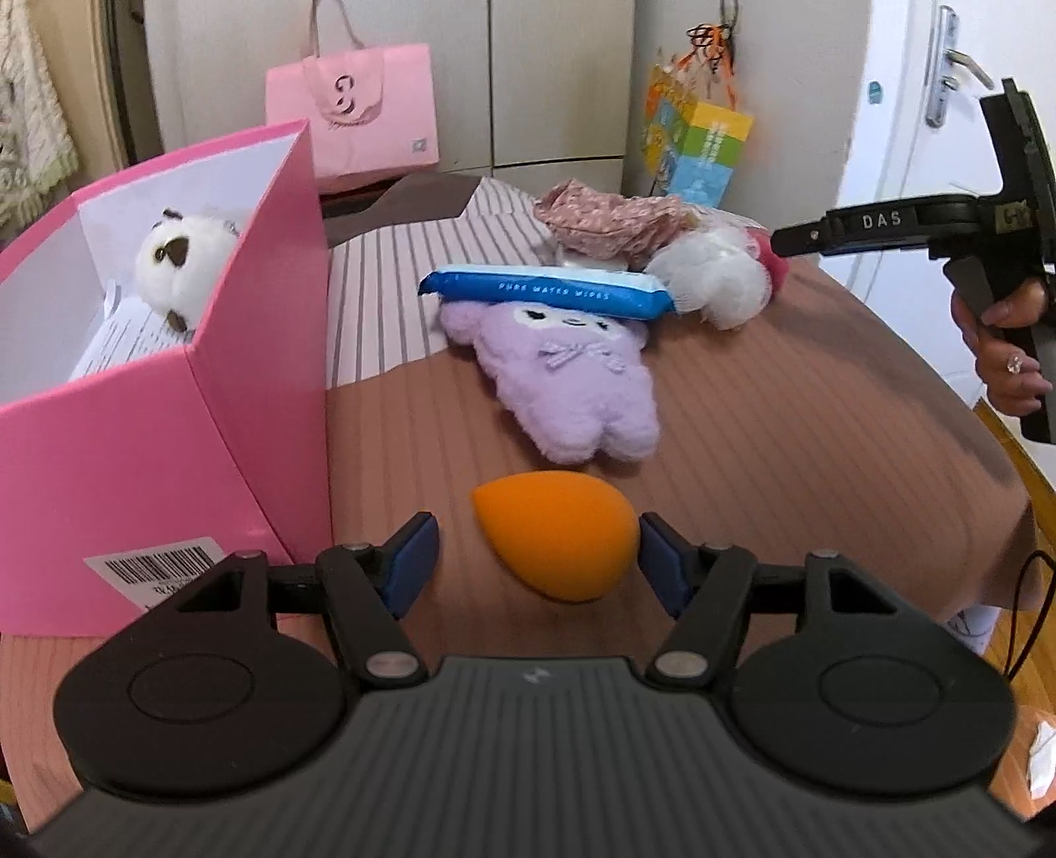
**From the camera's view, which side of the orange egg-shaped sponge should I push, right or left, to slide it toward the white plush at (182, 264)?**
right

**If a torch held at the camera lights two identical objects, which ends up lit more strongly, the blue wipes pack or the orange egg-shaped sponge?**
the orange egg-shaped sponge

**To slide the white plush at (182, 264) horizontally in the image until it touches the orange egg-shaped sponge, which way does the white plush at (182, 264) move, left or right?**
right

